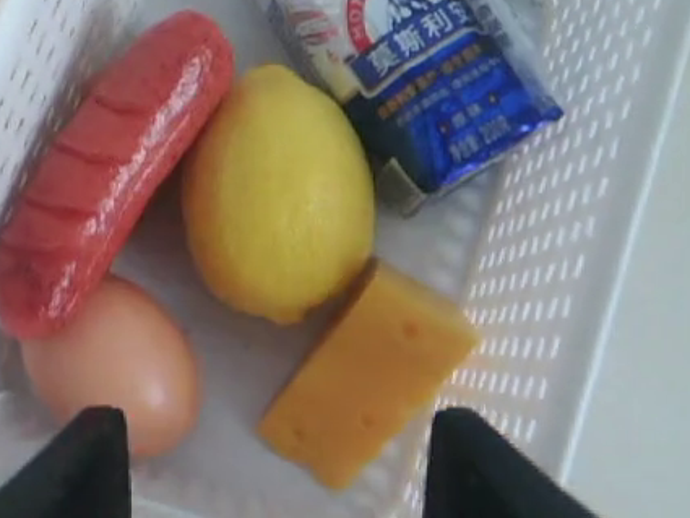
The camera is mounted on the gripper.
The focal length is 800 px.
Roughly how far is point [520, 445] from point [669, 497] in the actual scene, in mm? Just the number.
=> 103
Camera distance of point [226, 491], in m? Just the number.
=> 0.239
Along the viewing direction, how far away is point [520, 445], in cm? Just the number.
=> 18.7
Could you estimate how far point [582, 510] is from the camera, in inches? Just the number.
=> 3.6
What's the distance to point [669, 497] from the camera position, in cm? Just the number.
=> 26.4
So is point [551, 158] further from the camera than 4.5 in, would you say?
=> Yes.
